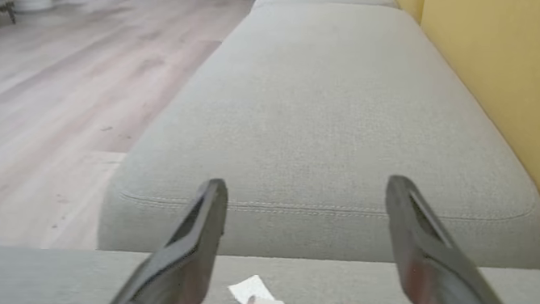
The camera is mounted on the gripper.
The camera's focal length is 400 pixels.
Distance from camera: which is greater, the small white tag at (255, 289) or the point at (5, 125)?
the point at (5, 125)
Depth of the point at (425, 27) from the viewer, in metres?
1.222 metres
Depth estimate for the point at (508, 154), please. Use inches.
20.2 inches
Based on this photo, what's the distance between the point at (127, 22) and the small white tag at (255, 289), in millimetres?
2679 millimetres
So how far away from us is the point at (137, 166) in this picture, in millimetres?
513 millimetres
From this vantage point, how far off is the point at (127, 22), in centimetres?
264.4 centimetres
